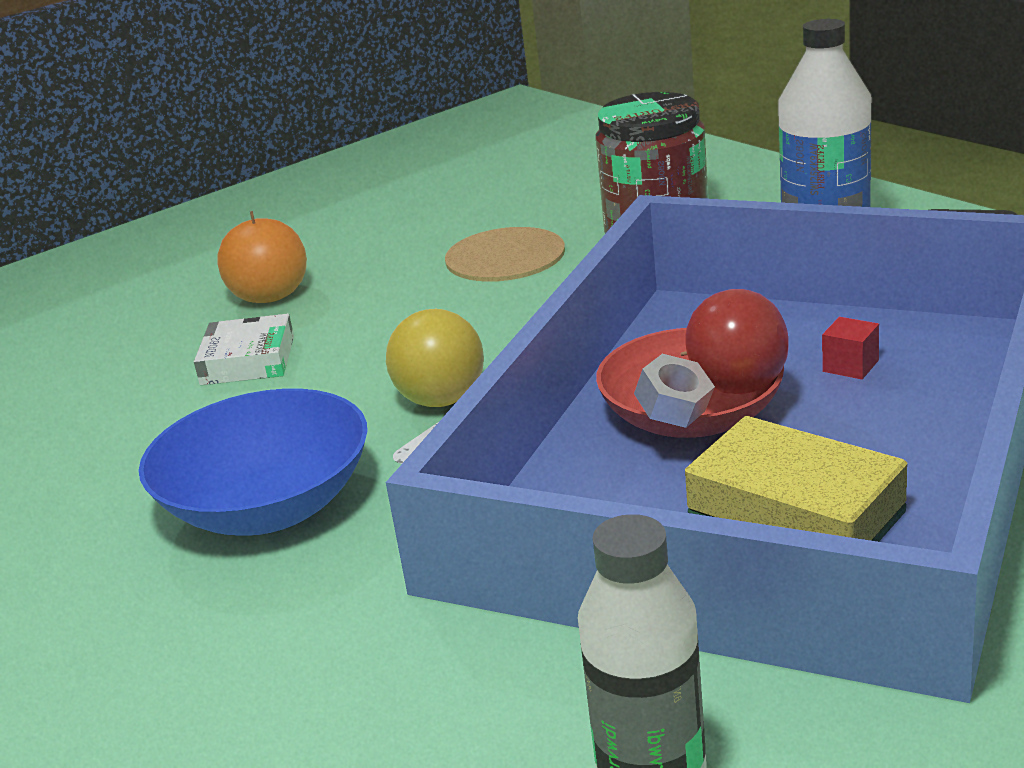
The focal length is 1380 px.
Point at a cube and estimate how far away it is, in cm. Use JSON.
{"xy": [850, 347], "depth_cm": 89.9}
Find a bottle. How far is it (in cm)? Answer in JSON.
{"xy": [640, 652], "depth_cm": 56.2}
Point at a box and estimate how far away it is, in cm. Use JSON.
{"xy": [244, 349], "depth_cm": 101.4}
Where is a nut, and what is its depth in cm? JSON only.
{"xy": [674, 390], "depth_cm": 80.9}
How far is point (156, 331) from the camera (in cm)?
111.0
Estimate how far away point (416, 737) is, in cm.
66.8
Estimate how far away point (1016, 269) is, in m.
0.93
